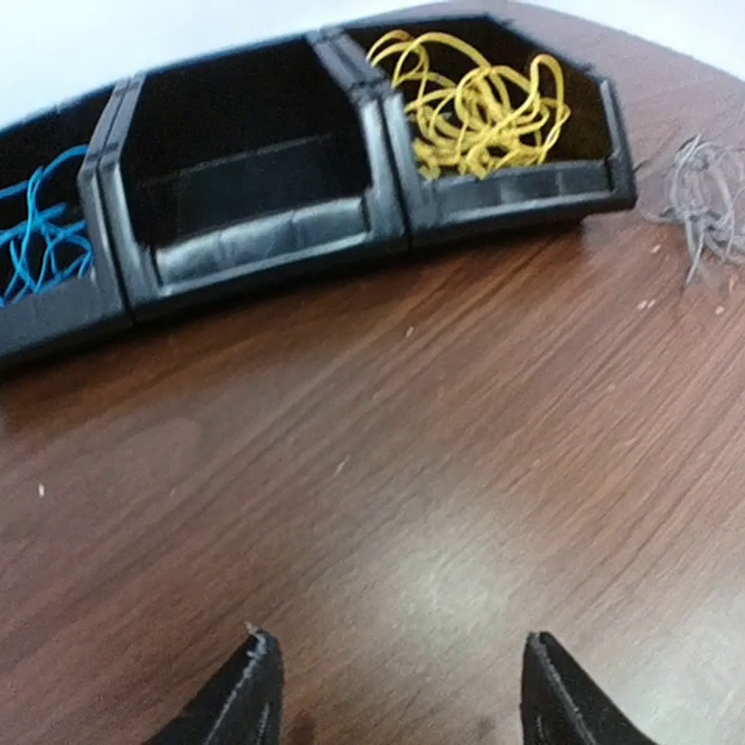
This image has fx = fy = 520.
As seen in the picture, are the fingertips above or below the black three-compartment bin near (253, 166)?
Below.
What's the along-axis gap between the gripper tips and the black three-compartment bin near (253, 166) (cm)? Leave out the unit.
27.9
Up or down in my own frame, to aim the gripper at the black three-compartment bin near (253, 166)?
up
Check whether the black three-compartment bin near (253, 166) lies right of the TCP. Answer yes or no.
No.
